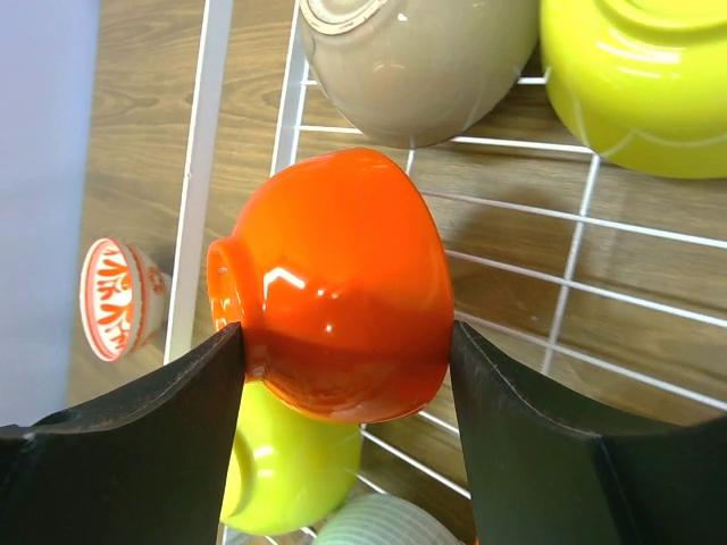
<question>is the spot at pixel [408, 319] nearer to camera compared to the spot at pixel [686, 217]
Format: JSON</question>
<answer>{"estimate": true}</answer>
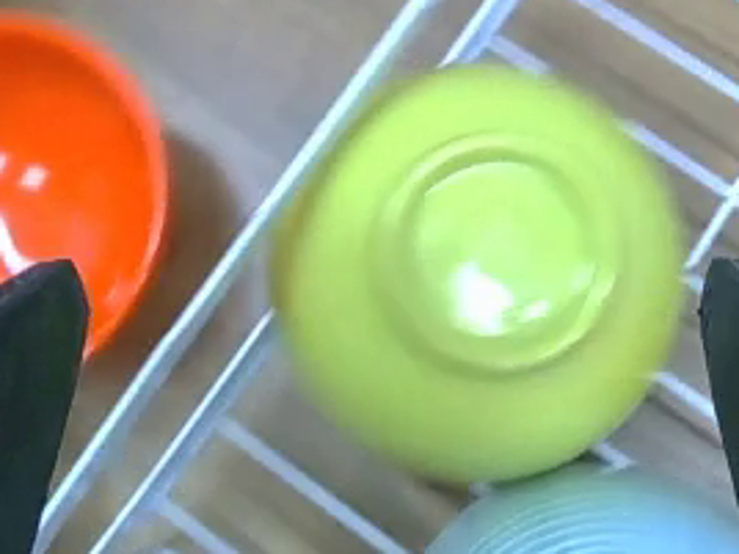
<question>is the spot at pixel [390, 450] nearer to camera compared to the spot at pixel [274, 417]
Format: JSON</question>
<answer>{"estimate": true}</answer>
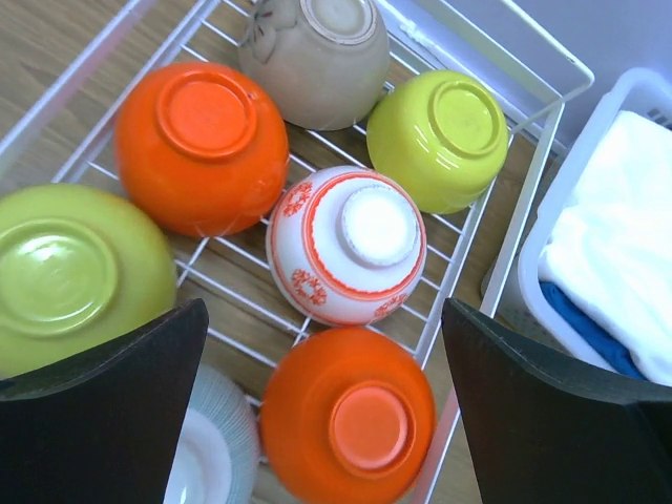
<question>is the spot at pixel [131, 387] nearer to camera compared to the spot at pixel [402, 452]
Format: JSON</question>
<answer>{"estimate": true}</answer>
